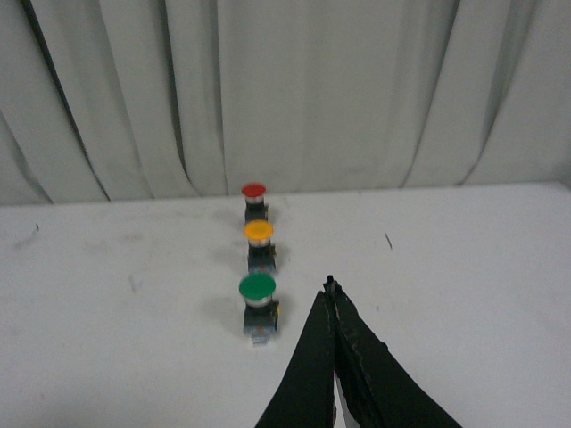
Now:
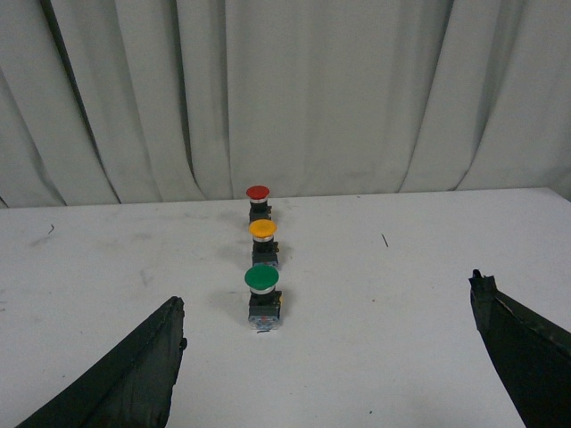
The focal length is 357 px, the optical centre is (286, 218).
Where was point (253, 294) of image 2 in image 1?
[249, 306]
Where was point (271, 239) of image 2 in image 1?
[268, 243]
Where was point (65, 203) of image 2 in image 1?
[51, 201]
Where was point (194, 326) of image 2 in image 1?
[186, 338]
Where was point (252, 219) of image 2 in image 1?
[247, 220]
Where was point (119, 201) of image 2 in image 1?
[108, 199]
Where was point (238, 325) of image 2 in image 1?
[233, 337]
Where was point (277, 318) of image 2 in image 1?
[274, 329]
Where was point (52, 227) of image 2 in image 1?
[36, 228]
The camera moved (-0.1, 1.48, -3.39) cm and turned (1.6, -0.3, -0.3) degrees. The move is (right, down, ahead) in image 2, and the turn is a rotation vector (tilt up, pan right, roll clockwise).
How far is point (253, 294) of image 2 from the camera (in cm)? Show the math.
In image 1: (249, 306)
Lens distortion: small
Corrected for the turn = (249, 306) rotated by (-1.6, 0.3, 0.3) degrees = (250, 316)
Parallax in y = 316 - 294 = 22 px
Pixels from centre = 316 - 218 = 98 px
Depth = (focal length * move down - pixels from centre * move ahead) / parallax = (357 * 1.48 - 98 * (-3.39)) / 22 = (528.36 - (-332.22)) / 22 = 860.58 / 22 = 39.1 cm
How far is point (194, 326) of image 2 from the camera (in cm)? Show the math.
In image 1: (186, 338)
Lens distortion: small
Corrected for the turn = (186, 338) rotated by (-1.6, 0.3, 0.3) degrees = (186, 348)
Parallax in y = 348 - 326 = 22 px
Pixels from centre = 348 - 218 = 130 px
Depth = (focal length * move down - pixels from centre * move ahead) / parallax = (357 * 1.48 - 130 * (-3.39)) / 22 = (528.36 - (-440.7)) / 22 = 969.06 / 22 = 44.0 cm
